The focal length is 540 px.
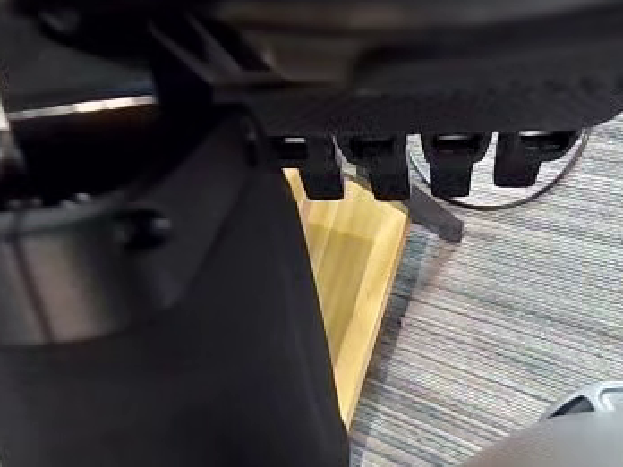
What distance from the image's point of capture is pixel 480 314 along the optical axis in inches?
22.21

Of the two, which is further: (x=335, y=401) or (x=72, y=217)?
(x=335, y=401)

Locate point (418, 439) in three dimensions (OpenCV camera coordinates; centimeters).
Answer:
(11.9, 23.0, 57.5)

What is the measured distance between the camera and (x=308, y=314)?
0.065 metres

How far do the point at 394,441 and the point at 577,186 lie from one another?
1.136ft

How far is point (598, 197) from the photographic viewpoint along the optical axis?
51.9 centimetres

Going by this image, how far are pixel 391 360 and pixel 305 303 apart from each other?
0.573 m

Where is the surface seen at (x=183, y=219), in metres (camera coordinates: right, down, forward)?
(-0.012, -0.001, 0.052)

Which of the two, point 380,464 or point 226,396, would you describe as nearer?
point 226,396

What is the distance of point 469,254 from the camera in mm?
585

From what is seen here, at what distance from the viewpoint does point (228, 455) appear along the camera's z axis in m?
0.054

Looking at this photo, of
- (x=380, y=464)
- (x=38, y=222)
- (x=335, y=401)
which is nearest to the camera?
(x=38, y=222)

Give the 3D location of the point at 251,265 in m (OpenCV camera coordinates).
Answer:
(-0.006, 0.003, 0.058)

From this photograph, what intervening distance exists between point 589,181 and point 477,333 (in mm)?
201

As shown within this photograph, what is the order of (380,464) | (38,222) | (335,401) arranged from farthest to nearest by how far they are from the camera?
1. (380,464)
2. (335,401)
3. (38,222)

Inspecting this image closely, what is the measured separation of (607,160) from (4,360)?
585 mm

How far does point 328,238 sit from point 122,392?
0.497 m

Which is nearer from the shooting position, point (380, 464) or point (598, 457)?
point (598, 457)

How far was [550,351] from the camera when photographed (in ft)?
1.691

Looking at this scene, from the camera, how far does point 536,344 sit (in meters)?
0.525

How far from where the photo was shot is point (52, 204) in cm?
5.9

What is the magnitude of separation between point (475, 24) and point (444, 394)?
57.3 centimetres

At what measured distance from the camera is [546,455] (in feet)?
0.234
